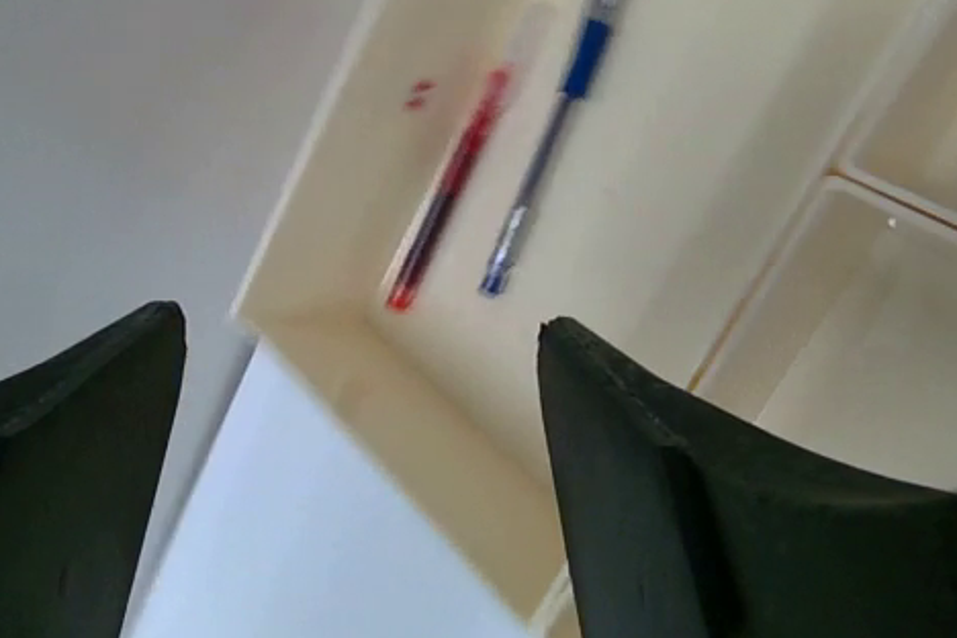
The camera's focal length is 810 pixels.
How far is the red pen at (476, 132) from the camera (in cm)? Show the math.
Actual size ≈ 14.5 cm
Edge pixels: (393, 307), (537, 6)
Size in pixels = √((537 - 393)² + (307 - 6)²) = 334 px
Distance from the camera = focal length · actual size / size in pixels = 810 · 14.5 / 334 = 35.2 cm
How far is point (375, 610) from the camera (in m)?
0.358
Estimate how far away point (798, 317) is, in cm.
24.9
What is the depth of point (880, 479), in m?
0.075
